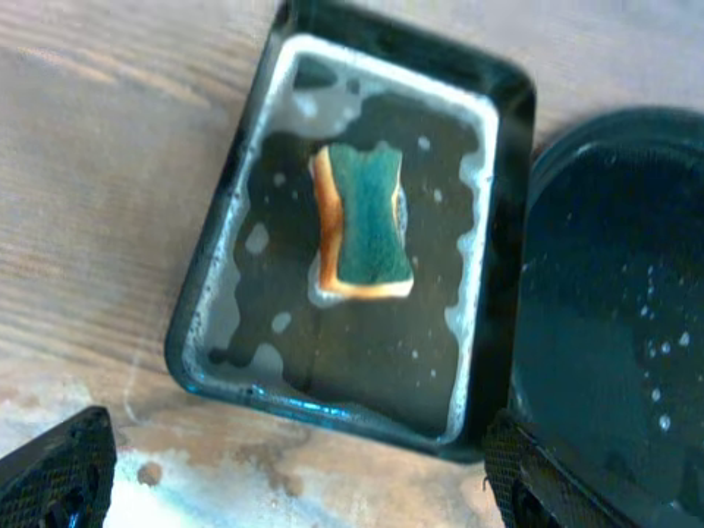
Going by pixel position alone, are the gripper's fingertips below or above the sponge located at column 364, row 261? Below
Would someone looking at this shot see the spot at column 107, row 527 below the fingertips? Yes
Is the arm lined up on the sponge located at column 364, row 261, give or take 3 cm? No
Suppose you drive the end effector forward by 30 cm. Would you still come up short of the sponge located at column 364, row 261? No
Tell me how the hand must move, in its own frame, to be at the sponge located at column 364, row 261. Right by 3.7 cm, down by 4.8 cm and forward by 17.9 cm
